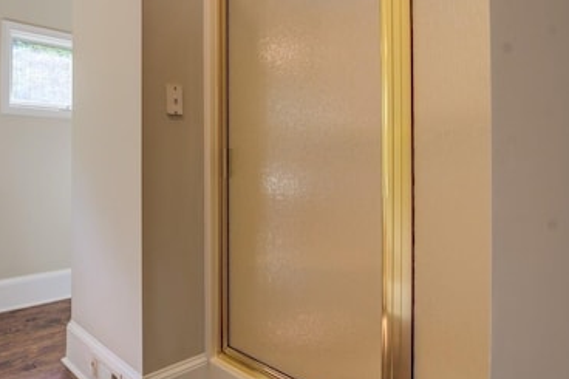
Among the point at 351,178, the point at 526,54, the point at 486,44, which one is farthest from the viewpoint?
the point at 351,178

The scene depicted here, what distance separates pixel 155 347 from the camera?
1519mm

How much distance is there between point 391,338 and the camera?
50.0 inches

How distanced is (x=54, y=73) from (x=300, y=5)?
7.43 ft

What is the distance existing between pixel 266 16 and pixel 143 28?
19.7 inches

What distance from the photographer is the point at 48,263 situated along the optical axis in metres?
2.68

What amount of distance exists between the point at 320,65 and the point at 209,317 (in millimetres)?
1158

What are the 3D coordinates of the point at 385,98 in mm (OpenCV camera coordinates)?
(289, -284, 1232)

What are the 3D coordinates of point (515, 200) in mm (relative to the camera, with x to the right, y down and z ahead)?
(275, 9, 550)

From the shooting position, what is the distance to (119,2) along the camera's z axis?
58.6 inches

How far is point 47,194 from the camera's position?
265cm

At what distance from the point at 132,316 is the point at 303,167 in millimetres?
909

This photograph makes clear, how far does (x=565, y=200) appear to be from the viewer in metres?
0.51

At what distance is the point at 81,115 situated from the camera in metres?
1.77

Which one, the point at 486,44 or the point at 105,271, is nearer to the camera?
the point at 486,44

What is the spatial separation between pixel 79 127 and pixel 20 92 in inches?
48.2

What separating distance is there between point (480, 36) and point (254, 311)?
4.05 ft

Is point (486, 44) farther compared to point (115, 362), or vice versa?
point (115, 362)

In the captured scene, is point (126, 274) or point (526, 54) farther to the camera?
point (126, 274)

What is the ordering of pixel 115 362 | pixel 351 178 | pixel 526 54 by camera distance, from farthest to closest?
pixel 115 362, pixel 351 178, pixel 526 54

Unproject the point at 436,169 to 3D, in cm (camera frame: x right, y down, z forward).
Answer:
(40, -6, 118)

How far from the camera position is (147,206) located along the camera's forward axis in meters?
1.46

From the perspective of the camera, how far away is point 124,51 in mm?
1480
